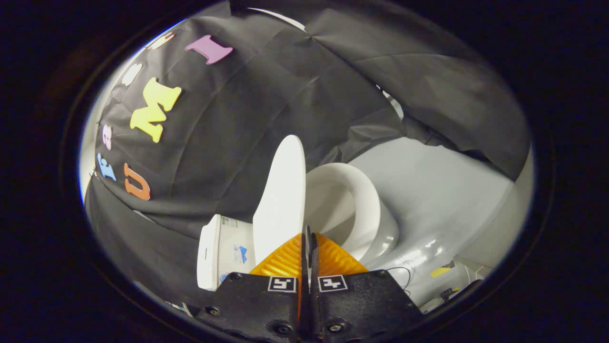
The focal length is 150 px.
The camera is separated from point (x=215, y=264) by 31 cm.
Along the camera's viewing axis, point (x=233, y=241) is 45 cm out.
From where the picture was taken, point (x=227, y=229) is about 48 cm away.
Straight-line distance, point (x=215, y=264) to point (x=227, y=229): 18 cm.
